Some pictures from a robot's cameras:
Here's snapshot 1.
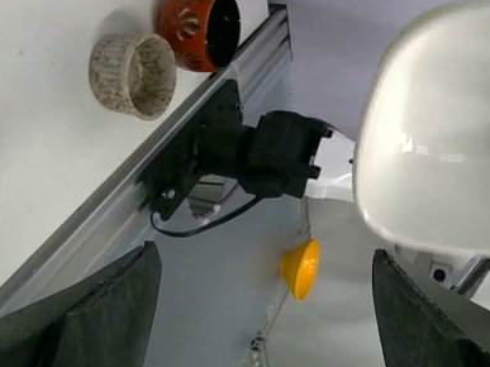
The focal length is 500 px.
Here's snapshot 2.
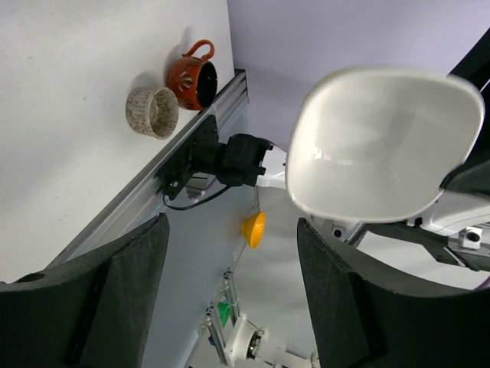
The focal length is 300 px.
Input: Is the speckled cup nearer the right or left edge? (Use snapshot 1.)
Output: Left.
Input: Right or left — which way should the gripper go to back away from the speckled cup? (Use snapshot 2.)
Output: Right.
